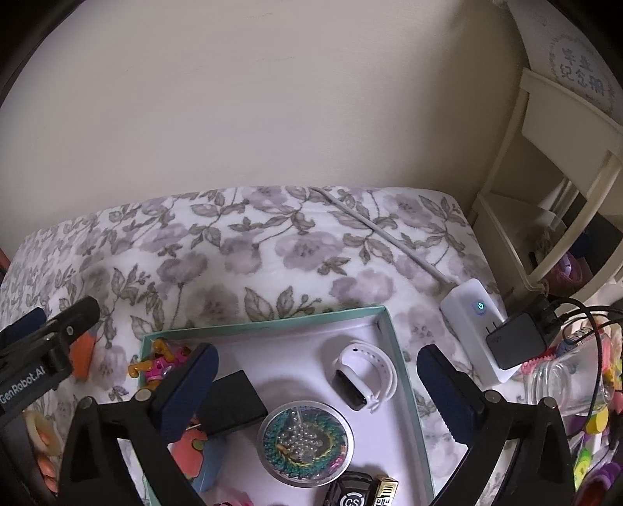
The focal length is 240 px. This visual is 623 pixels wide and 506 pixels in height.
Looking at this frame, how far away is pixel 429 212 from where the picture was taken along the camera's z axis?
326mm

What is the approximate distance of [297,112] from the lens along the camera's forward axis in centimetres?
27.7

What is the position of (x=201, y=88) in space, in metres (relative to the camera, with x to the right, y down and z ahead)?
(-0.158, -0.257, 0.229)

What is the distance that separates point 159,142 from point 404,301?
420mm

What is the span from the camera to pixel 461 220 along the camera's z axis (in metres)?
0.32

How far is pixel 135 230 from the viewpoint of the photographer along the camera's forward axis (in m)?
0.30

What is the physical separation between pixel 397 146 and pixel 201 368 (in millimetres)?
374

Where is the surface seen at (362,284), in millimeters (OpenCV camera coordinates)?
(50, 11, 253)

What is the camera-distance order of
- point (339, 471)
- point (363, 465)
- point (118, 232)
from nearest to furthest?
1. point (339, 471)
2. point (363, 465)
3. point (118, 232)

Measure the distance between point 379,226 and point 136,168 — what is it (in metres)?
0.42

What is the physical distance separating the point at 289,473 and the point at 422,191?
406 mm

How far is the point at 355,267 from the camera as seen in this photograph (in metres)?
0.26

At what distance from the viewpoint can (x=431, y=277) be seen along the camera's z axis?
25.9cm

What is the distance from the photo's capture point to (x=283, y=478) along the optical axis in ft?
0.40

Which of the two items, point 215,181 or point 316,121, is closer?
point 316,121

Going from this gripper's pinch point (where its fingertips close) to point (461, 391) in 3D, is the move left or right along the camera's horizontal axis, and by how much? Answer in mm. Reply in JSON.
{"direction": "right", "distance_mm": 50}

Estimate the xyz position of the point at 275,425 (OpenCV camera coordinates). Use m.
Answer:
(-0.029, 0.108, 0.146)

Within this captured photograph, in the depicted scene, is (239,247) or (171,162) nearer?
(239,247)

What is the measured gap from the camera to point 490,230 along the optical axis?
0.34 metres

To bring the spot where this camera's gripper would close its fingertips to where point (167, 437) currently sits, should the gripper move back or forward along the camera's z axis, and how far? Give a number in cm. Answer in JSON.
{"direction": "back", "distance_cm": 7.5}

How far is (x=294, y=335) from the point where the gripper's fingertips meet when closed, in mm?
91

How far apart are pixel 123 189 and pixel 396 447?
1.847 feet

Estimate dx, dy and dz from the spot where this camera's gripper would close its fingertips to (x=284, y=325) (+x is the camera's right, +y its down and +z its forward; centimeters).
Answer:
(-2.8, 0.7, 7.2)

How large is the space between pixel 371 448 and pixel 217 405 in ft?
0.42

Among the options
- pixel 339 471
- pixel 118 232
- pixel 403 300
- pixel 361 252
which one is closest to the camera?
pixel 339 471

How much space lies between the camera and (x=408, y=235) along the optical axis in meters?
0.30
